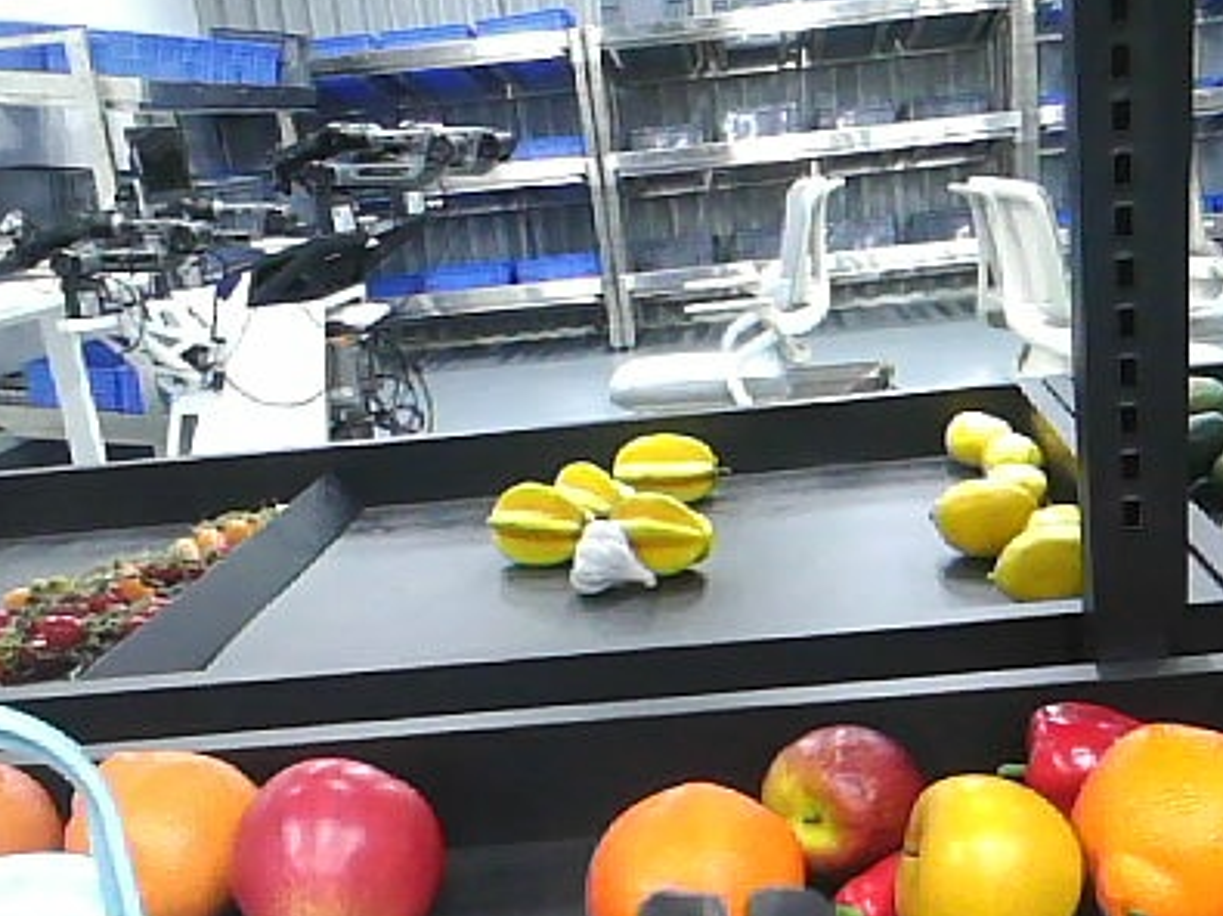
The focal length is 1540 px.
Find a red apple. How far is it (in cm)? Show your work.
Position in the image: (342, 846)
Edge pixels: (236, 863), (444, 863)
Span in pixels = 444 - 236 = 208 px
True span ≈ 9.4 cm
Depth = focal length × true span / span in pixels = 1540 × 9.4 / 208 = 69.6 cm
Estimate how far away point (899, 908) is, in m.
0.68
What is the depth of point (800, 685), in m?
0.92
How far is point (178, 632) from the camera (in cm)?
117.3
